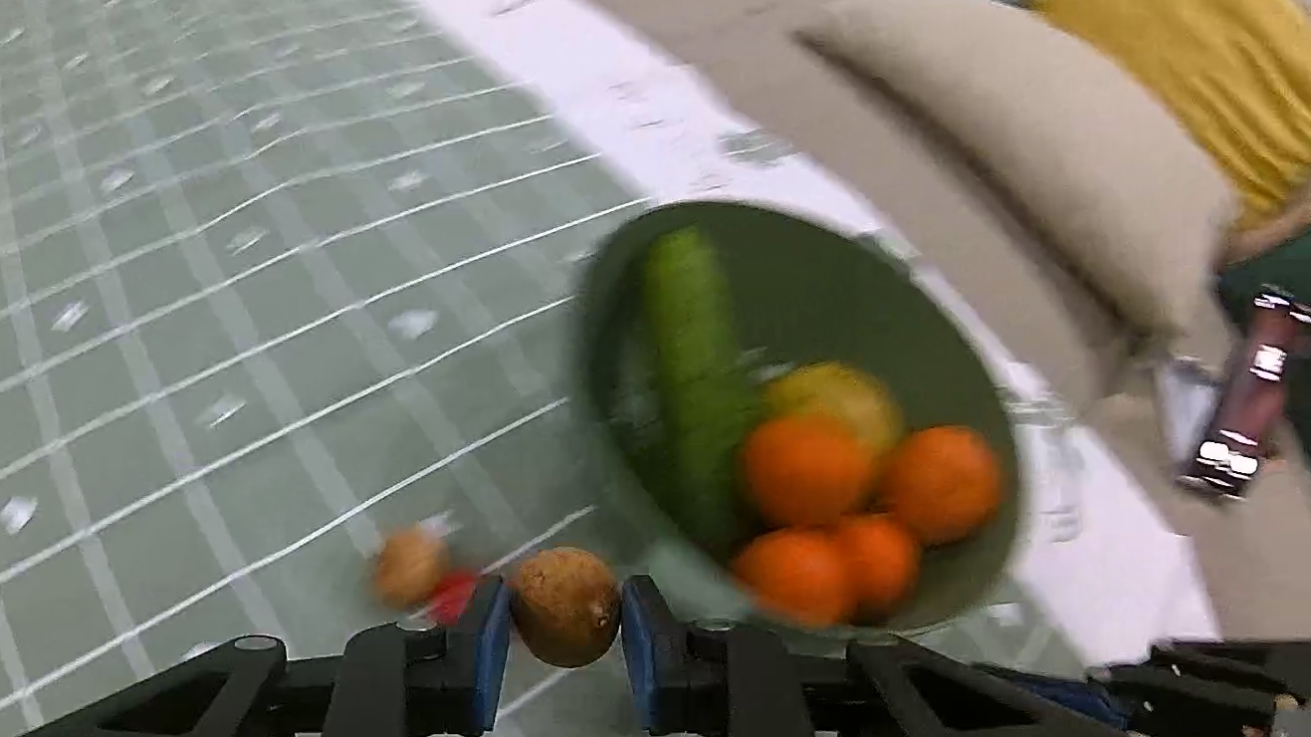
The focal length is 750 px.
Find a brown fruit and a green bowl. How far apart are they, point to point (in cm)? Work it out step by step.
Brown fruit: pixel (565, 617), depth ≈ 13.9 cm
Green bowl: pixel (620, 391), depth ≈ 32.2 cm
Gap in the image plane ≈ 5.4 cm
Depth gap = 32.2 − 13.9 = 18.3 cm
Total distance = √(gap in the image plane² + depth gap²) = √(5.4² + 18.3²) = 19.1 cm
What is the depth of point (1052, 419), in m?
0.402
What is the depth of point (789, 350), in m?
0.351
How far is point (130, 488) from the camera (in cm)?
25.7
